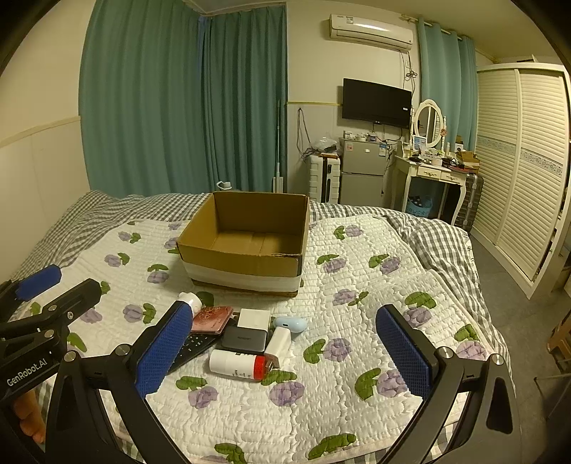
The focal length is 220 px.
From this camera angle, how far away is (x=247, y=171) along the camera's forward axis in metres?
2.371

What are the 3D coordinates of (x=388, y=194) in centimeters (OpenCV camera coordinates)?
(110.6, -48.4, 213.8)

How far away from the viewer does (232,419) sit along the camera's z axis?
194mm

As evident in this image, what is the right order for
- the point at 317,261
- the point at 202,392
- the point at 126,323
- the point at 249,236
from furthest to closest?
the point at 249,236, the point at 317,261, the point at 126,323, the point at 202,392

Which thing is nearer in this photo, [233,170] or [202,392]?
[202,392]

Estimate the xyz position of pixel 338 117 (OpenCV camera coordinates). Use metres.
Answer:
(0.534, -1.227, 1.921)

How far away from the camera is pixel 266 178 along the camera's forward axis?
7.881 feet

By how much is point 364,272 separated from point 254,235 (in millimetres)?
268

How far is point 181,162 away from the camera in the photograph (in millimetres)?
1780

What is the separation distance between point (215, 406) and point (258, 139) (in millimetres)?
2362

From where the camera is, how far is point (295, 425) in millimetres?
188

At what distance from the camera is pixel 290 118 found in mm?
2016

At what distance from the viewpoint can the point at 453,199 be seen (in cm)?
181.2

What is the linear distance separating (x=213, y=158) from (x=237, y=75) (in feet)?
3.263

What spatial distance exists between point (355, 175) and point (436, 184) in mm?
1036

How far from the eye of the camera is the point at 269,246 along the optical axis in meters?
0.500

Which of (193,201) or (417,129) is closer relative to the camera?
(193,201)
